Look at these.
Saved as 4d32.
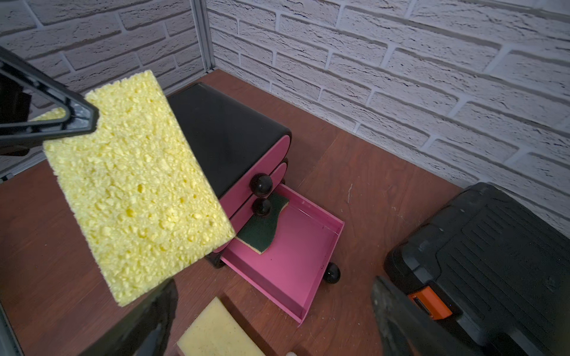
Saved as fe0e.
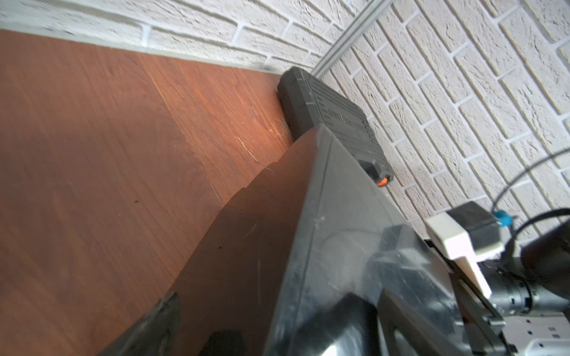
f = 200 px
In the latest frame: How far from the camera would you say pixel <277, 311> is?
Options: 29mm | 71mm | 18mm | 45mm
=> 71mm
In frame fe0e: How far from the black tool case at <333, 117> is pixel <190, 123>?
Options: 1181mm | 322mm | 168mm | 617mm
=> 322mm
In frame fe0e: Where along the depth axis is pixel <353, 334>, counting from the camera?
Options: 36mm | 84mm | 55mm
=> 84mm
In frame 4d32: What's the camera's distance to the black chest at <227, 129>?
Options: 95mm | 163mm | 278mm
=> 278mm
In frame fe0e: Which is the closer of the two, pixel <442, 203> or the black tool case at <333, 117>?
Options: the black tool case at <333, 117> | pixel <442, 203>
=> the black tool case at <333, 117>
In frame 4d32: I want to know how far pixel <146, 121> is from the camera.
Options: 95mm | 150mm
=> 150mm
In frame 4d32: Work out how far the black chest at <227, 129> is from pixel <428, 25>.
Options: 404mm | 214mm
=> 404mm
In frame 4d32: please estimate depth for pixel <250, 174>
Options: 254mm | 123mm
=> 254mm
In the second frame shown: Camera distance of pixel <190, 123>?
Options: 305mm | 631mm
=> 305mm
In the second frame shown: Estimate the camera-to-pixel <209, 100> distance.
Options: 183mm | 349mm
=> 349mm
